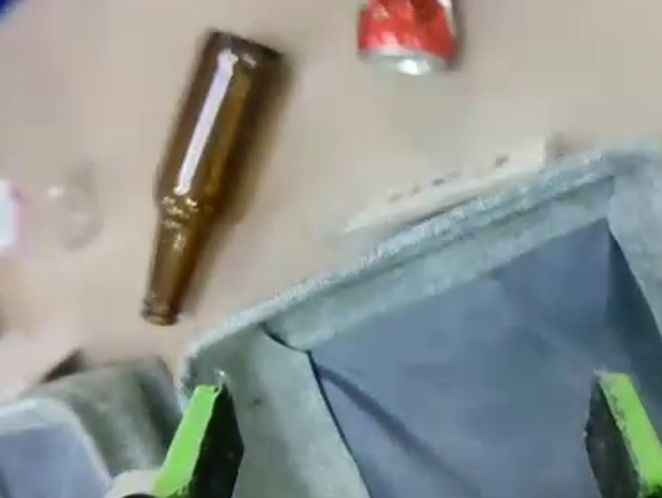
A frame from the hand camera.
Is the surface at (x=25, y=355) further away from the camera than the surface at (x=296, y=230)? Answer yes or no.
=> Yes.
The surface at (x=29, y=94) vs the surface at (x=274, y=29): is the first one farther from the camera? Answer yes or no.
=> Yes.
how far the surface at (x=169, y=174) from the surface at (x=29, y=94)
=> 220 mm.
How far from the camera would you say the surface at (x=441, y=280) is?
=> 365 mm.
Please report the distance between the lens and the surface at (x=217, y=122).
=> 380 mm.
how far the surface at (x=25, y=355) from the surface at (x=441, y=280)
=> 379 mm.
